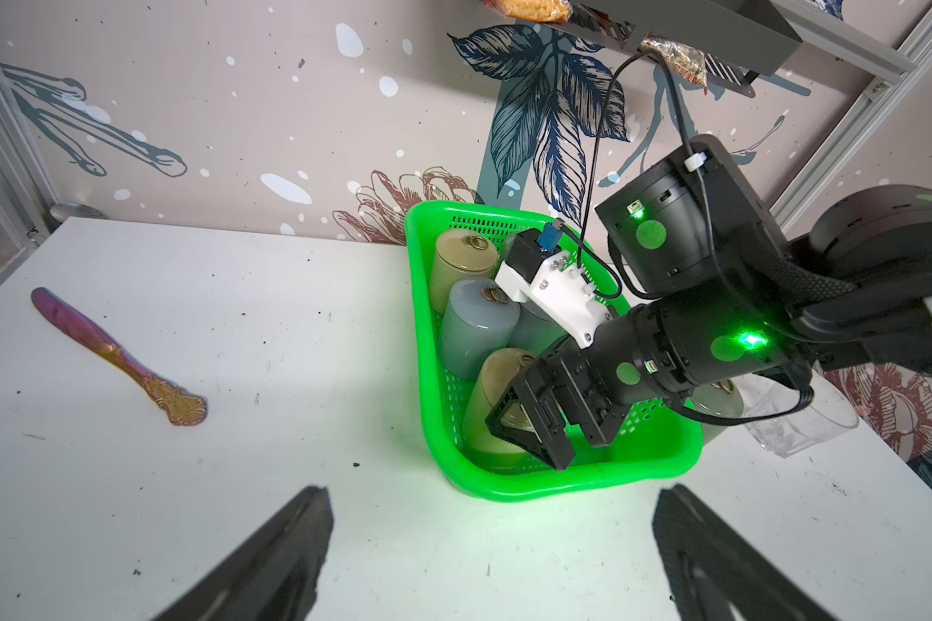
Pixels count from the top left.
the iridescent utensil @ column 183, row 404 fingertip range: 0.35 m
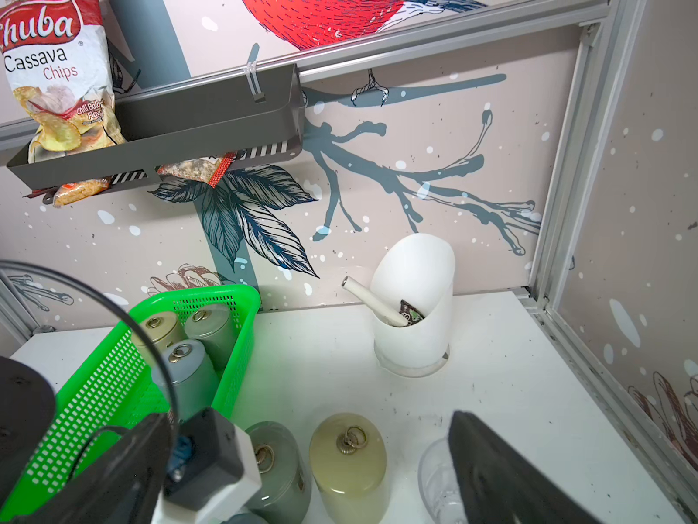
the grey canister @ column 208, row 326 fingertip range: 0.44 m
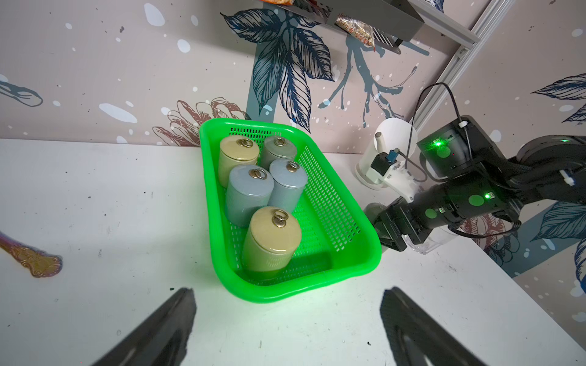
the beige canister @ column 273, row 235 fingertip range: 0.19 m
